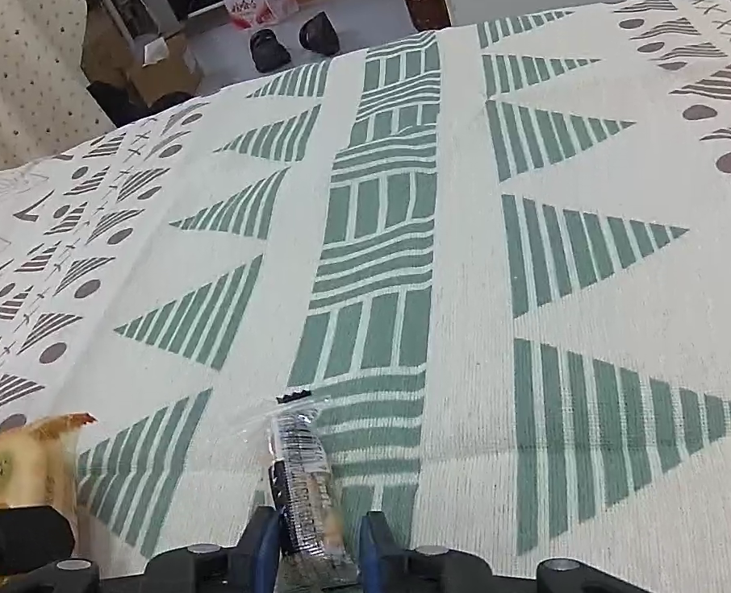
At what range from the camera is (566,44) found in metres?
0.339

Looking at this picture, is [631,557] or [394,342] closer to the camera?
[631,557]

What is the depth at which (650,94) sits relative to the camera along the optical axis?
0.272 meters

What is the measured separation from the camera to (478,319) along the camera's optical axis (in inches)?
7.96

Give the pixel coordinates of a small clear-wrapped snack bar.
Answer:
(309, 500)

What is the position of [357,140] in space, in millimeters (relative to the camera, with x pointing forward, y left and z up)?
(332, 3, 88)

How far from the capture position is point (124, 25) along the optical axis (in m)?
2.689

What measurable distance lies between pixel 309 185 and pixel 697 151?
0.191 metres

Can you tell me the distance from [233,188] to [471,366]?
0.207 metres

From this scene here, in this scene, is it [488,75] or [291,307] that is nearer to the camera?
[291,307]

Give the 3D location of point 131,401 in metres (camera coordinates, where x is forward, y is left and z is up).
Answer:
(0.227, 0.094, -0.041)

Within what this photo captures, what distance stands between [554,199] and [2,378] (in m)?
0.283

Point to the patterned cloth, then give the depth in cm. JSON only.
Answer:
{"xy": [547, 210], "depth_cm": 23.3}

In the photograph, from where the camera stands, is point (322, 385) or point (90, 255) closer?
point (322, 385)

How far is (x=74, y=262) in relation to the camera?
0.339 meters

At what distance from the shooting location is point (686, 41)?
11.88 inches

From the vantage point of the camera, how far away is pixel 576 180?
242 millimetres

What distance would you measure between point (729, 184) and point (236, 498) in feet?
0.728

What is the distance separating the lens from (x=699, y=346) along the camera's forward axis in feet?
0.541
